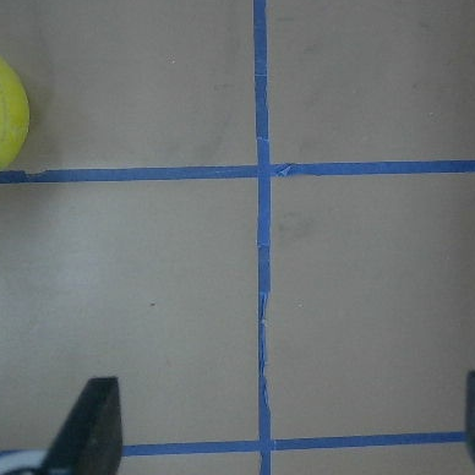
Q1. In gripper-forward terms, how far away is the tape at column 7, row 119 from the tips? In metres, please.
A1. 0.247 m

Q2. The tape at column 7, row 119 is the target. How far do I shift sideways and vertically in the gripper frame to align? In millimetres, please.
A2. 183 mm left; 77 mm up

